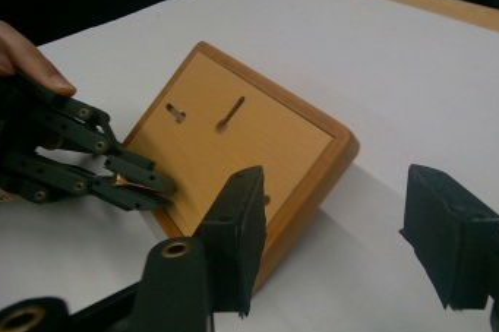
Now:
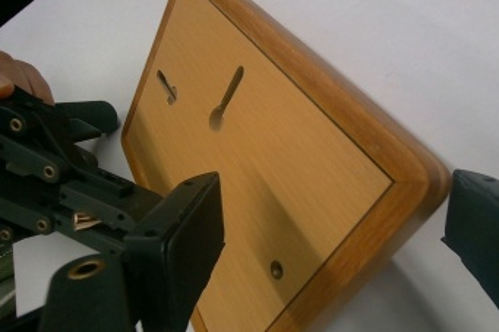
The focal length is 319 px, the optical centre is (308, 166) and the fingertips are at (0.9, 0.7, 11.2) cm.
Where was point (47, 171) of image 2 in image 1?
[98, 145]
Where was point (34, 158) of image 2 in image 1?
[91, 136]
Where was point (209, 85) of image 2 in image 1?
[216, 108]
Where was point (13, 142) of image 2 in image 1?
[77, 124]
